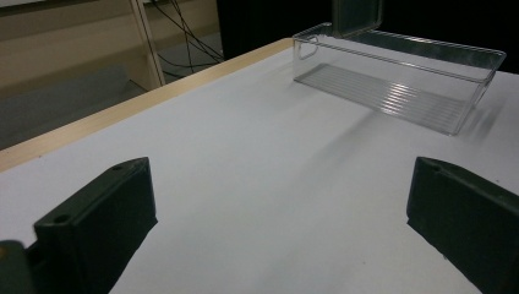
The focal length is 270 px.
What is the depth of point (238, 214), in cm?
25.1
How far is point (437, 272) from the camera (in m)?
0.202
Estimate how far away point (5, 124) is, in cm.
162.3
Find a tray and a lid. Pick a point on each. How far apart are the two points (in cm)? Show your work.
Tray: pixel (419, 79), depth ≈ 32.9 cm
Lid: pixel (358, 14), depth ≈ 28.9 cm
Gap across the image ≈ 11.0 cm
Depth gap = 32.9 − 28.9 = 4.0 cm
Straight-line distance = √(gap across the image² + depth gap²) = √(11.0² + 4.0²) = 11.7 cm
